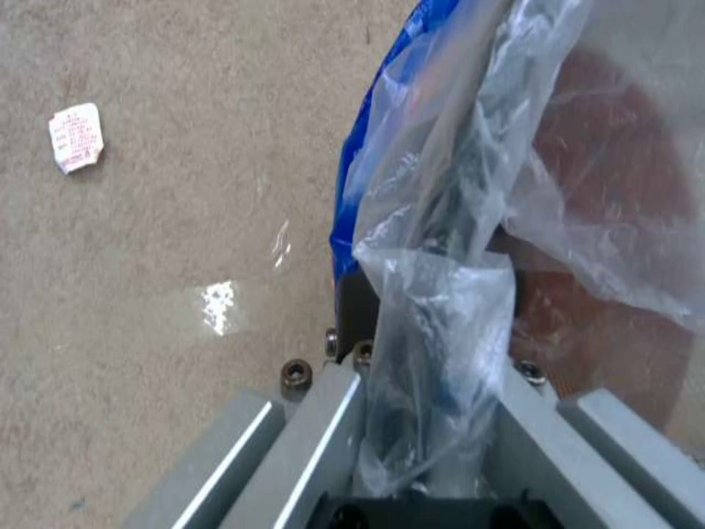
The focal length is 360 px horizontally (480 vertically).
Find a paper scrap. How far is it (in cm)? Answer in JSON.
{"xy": [76, 137], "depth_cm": 35.7}
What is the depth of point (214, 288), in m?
0.38
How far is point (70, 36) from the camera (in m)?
0.36
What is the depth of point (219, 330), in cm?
38.1
